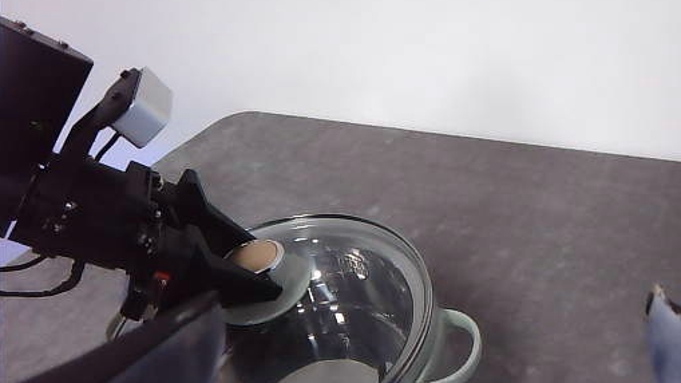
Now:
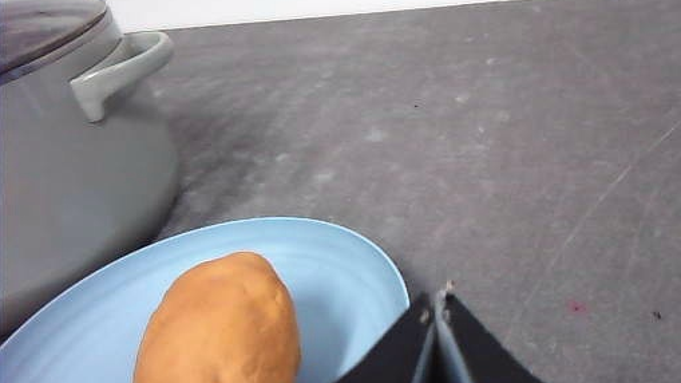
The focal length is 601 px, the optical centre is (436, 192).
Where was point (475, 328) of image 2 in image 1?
on the gripper
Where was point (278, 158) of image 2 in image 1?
[529, 371]
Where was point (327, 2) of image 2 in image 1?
[563, 134]
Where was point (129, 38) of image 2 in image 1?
[443, 313]
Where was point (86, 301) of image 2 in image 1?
out of view
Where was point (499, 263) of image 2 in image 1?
out of view
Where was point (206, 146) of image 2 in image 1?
hidden
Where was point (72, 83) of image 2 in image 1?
out of view
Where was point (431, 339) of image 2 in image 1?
on the gripper
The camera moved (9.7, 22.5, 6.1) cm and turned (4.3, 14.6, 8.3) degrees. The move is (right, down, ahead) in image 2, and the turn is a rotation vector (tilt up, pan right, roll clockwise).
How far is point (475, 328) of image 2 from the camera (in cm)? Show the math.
Match in image 1: it moves with the camera, so can't triangulate
Depth by eye ≈ 11.0 cm
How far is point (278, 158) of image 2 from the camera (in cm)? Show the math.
Match in image 1: (529, 371)
Lens distortion: small
Without the rotation = (529, 371) rotated by (-4.3, -14.6, -8.3) degrees = (404, 414)
Shift in y = 414 - 158 = 256 px
Pixels from centre = 414 - 192 = 222 px
Depth = (focal length × move down - pixels from centre × move ahead) / shift = (601 × 22.5 - 222 × 6.1) / 256 = (13522.5 - 1354.2) / 256 = 12168.3 / 256 = 47.5 cm
